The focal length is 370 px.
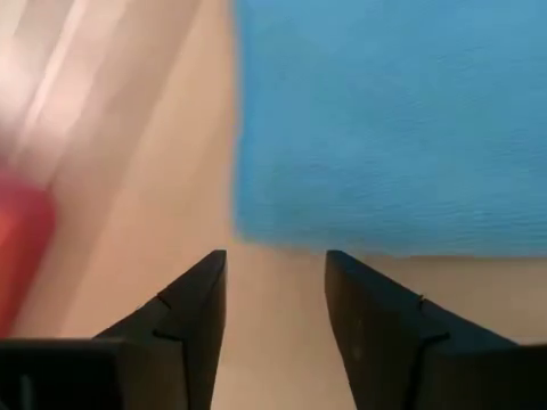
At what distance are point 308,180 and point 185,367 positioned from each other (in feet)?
0.299

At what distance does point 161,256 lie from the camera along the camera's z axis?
15.8cm

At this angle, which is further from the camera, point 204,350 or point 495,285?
point 495,285

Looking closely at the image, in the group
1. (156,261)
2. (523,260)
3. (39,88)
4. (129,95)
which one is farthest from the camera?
(39,88)

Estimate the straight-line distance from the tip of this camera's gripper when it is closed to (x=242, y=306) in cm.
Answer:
3.9

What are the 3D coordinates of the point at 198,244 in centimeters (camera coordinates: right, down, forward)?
(-3.1, 1.6, 15.2)

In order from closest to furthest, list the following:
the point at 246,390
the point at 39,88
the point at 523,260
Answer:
the point at 523,260
the point at 246,390
the point at 39,88

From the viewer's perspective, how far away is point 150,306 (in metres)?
0.068

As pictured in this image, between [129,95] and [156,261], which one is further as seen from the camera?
[129,95]

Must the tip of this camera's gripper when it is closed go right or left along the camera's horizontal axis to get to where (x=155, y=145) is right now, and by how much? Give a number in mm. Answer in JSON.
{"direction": "left", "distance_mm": 55}

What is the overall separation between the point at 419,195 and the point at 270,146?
57mm

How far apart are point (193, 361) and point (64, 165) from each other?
16.5 cm

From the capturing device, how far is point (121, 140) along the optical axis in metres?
0.177

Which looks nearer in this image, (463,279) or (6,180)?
(463,279)

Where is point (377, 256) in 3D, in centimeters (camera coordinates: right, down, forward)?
(3.5, 1.7, 12.7)

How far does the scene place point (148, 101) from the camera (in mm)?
174

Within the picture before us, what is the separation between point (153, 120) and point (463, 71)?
0.417 ft

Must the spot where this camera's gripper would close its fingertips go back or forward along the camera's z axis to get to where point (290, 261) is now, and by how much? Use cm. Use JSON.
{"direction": "forward", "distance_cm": 2.7}

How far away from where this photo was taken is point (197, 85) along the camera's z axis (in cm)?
16.5

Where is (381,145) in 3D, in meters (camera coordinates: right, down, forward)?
(0.037, -0.021, 0.132)

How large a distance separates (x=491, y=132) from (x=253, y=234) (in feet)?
0.283

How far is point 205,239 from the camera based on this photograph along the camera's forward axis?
0.496 ft

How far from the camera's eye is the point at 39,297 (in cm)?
18.0

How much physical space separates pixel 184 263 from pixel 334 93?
9.1cm

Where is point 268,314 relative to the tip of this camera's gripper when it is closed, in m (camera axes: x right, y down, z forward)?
(-0.002, 0.021, 0.027)

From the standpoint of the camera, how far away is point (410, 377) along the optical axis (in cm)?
6.3

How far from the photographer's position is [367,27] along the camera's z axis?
0.461 feet
